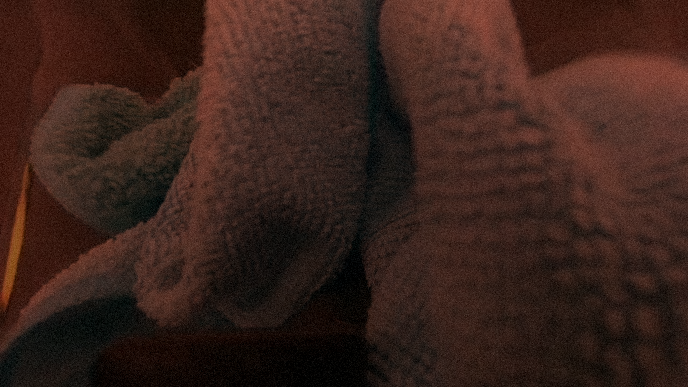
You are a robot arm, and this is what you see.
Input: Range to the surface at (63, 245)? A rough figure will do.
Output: The depth of the surface at (63, 245) is 150 mm.
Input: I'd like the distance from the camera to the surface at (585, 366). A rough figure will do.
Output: The surface at (585, 366) appears at a camera distance of 36 mm.
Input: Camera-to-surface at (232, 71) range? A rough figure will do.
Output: The range from the camera to the surface at (232, 71) is 72 mm.
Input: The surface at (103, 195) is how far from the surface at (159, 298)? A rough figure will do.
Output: Measured in 3D, the distance from the surface at (159, 298) to the surface at (103, 195) is 43 mm.
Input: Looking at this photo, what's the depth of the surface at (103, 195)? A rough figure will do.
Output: The distance from the camera to the surface at (103, 195) comes out to 95 mm.
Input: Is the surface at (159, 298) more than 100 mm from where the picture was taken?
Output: no
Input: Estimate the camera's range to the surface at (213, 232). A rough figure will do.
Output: The distance between the lens and the surface at (213, 232) is 71 mm.
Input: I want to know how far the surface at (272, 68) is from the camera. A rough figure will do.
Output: The range from the camera to the surface at (272, 68) is 74 mm.
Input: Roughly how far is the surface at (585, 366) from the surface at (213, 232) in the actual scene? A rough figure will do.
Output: As the crow flies, the surface at (585, 366) to the surface at (213, 232) is 63 mm.
